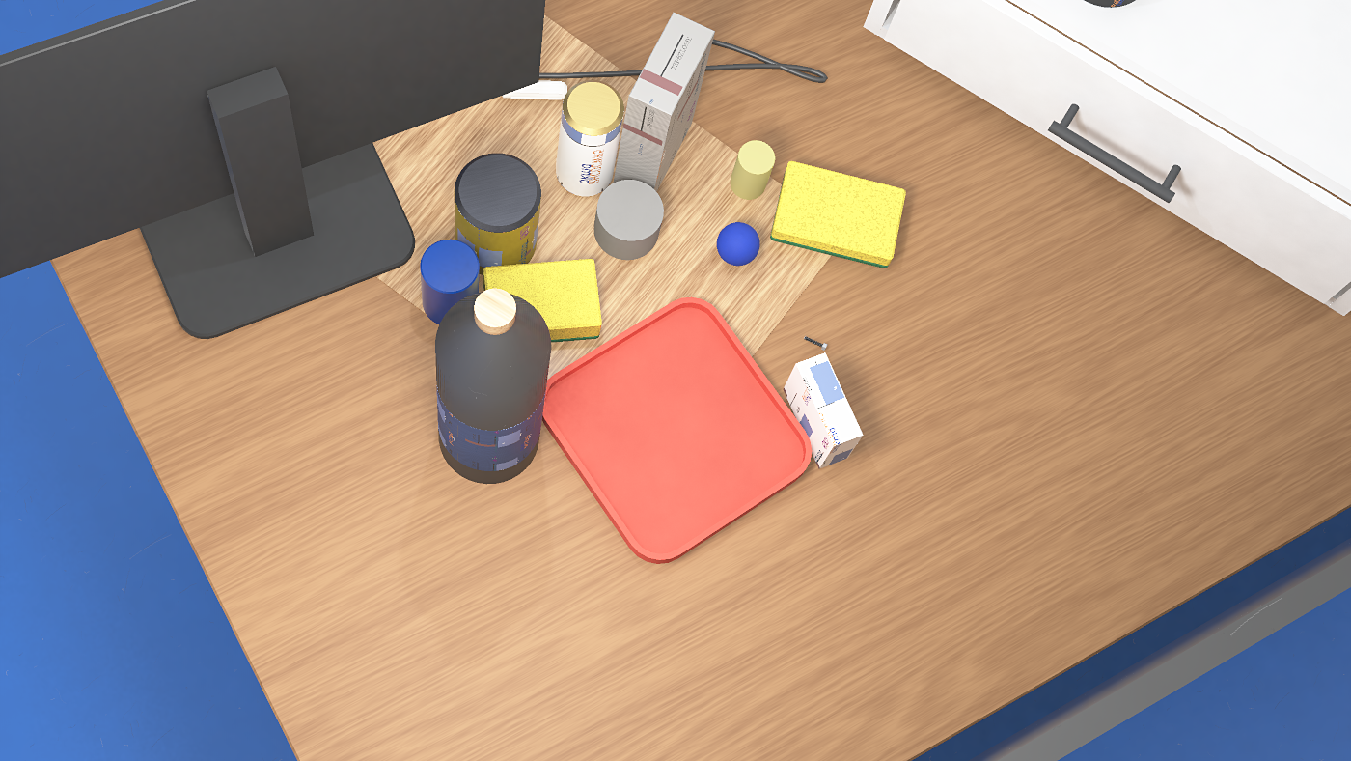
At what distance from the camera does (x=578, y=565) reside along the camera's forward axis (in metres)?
1.626

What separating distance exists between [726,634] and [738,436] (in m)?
0.177

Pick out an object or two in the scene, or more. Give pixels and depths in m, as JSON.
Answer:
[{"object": "ball", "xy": [738, 243], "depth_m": 1.696}, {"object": "sponge", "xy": [555, 295], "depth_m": 1.663}]

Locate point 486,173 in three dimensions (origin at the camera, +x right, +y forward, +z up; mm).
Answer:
(-161, 1613, 176)

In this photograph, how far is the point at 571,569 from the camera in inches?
63.93

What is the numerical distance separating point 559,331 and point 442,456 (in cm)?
14.9

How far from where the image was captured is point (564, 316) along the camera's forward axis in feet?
5.437

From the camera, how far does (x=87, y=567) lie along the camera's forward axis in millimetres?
2183

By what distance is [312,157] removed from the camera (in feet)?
5.270

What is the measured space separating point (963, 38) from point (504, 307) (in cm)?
59.3

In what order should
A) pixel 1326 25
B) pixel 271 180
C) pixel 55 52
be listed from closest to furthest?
pixel 55 52 → pixel 271 180 → pixel 1326 25

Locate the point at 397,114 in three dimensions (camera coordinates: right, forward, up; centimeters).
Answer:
(-23.6, 160.2, 22.5)

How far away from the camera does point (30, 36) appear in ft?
7.845

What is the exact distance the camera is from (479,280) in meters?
1.698

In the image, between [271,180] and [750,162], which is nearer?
[271,180]

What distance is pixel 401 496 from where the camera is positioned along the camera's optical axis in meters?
1.628

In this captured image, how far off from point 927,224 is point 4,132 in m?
0.827

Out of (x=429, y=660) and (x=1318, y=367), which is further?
(x=1318, y=367)
